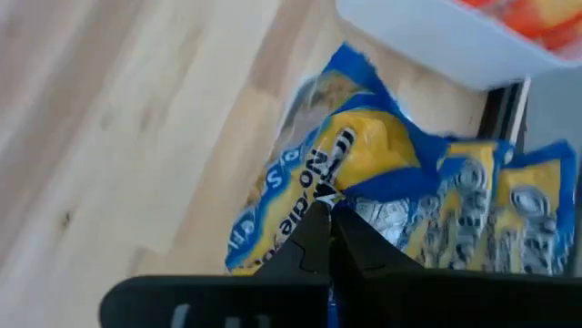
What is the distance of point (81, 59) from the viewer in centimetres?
22.1

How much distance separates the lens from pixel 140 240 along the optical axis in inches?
8.67

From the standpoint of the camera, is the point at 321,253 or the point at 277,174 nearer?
the point at 321,253

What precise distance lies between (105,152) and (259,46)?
0.150 meters

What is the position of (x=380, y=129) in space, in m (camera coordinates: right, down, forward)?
(0.033, -0.014, 0.115)

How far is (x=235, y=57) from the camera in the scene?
24.8cm

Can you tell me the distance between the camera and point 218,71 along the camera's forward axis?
0.243 meters

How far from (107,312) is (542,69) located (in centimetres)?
32.4

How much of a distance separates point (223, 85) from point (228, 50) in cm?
3.1

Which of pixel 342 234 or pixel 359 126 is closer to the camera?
pixel 342 234

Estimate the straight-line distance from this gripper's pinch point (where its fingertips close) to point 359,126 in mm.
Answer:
37

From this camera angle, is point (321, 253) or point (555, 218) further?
point (555, 218)

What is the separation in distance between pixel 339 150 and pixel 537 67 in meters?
0.238

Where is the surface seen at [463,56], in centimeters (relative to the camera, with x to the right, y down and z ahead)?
(14.9, -9.8, 26.0)

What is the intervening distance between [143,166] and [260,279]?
221 millimetres

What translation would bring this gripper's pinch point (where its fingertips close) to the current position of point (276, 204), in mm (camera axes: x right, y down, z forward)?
(-19, -2, 16)

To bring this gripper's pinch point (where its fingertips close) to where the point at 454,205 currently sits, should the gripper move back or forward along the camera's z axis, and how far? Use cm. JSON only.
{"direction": "forward", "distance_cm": 7.4}

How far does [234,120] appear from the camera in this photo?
24.3cm

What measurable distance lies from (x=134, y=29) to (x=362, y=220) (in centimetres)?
24.1

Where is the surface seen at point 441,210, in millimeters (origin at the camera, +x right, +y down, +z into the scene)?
(92, 28, 185)

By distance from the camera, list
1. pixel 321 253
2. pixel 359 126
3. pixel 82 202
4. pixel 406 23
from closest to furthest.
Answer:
pixel 321 253 → pixel 359 126 → pixel 82 202 → pixel 406 23

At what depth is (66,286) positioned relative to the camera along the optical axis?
20.7cm

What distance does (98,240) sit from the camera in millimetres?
214

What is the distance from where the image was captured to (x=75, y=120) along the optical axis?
217 millimetres

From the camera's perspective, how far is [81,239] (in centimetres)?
21.1

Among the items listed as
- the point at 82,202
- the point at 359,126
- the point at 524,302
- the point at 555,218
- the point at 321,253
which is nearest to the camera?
the point at 524,302

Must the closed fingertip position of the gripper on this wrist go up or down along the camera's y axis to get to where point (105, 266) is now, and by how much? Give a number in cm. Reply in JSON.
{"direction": "down", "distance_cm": 5.6}
